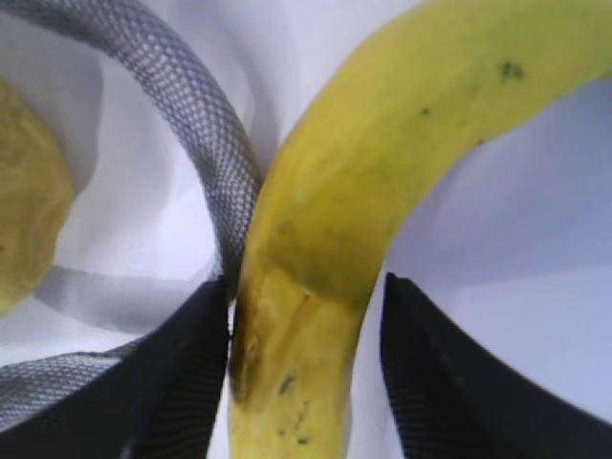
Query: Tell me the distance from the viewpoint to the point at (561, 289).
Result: 13.4cm
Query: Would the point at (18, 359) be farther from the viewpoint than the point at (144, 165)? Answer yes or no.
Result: Yes
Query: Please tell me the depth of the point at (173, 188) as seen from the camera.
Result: 13.8cm
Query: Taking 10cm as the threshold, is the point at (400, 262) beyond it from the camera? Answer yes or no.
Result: Yes
